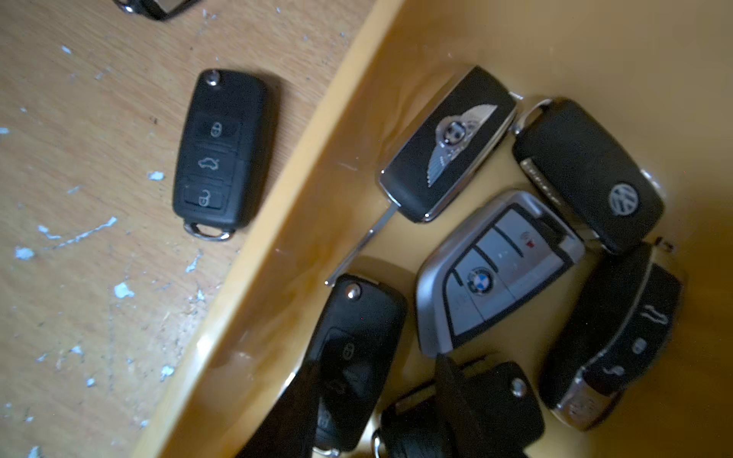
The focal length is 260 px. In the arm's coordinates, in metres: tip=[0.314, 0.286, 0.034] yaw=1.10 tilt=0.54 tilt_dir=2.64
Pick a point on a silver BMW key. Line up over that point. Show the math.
Silver BMW key: at (496, 274)
Spot straight below the gripper: (372, 366)
Error right in the image ~ 0.050 m
Error up in the image ~ 0.033 m
Image right, in the arm's axes = (cos(yaw), sin(yaw)) = (cos(1.10), sin(1.10)) = (0.454, 0.891)
Image up, in the arm's axes = (-sin(yaw), cos(yaw)) = (-0.891, 0.454)
Move = error right * image right + error up * image up = 0.050 * (0.454, 0.891) + 0.033 * (-0.891, 0.454) = (-0.007, 0.060) m
Target = tip + move = (0.314, 0.286) + (-0.007, 0.060) = (0.307, 0.346) m
Distance to move = sqrt((-0.007)**2 + 0.060**2) = 0.060 m
Lined up before moving (within 0.02 m)? 0.060 >= 0.02, so no
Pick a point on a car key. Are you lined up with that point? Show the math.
Car key: at (360, 349)
Spot straight below the gripper: (372, 366)
Error right in the image ~ -0.004 m
Error up in the image ~ 0.006 m
Image right, in the arm's axes = (cos(yaw), sin(yaw)) = (cos(1.10), sin(1.10)) = (0.454, 0.891)
Image up, in the arm's axes = (-sin(yaw), cos(yaw)) = (-0.891, 0.454)
Move = error right * image right + error up * image up = -0.004 * (0.454, 0.891) + 0.006 * (-0.891, 0.454) = (-0.007, -0.001) m
Target = tip + move = (0.314, 0.286) + (-0.007, -0.001) = (0.307, 0.285) m
Distance to move = sqrt((-0.007)**2 + (-0.001)**2) = 0.007 m
Lined up (within 0.02 m)? 0.007 < 0.02, so yes
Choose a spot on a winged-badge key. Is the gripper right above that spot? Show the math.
Winged-badge key: at (448, 147)
Spot straight below the gripper: (372, 366)
Error right in the image ~ 0.031 m
Error up in the image ~ 0.081 m
Image right, in the arm's axes = (cos(yaw), sin(yaw)) = (cos(1.10), sin(1.10)) = (0.454, 0.891)
Image up, in the arm's axes = (-sin(yaw), cos(yaw)) = (-0.891, 0.454)
Move = error right * image right + error up * image up = 0.031 * (0.454, 0.891) + 0.081 * (-0.891, 0.454) = (-0.058, 0.064) m
Target = tip + move = (0.314, 0.286) + (-0.058, 0.064) = (0.256, 0.350) m
Distance to move = sqrt((-0.058)**2 + 0.064**2) = 0.086 m
Lined up (within 0.02 m)? 0.086 >= 0.02, so no
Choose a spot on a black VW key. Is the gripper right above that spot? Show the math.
Black VW key: at (587, 174)
Spot straight below the gripper: (372, 366)
Error right in the image ~ 0.088 m
Error up in the image ~ 0.070 m
Image right, in the arm's axes = (cos(yaw), sin(yaw)) = (cos(1.10), sin(1.10)) = (0.454, 0.891)
Image up, in the arm's axes = (-sin(yaw), cos(yaw)) = (-0.891, 0.454)
Move = error right * image right + error up * image up = 0.088 * (0.454, 0.891) + 0.070 * (-0.891, 0.454) = (-0.022, 0.110) m
Target = tip + move = (0.314, 0.286) + (-0.022, 0.110) = (0.292, 0.396) m
Distance to move = sqrt((-0.022)**2 + 0.110**2) = 0.112 m
Lined up (within 0.02 m)? 0.112 >= 0.02, so no
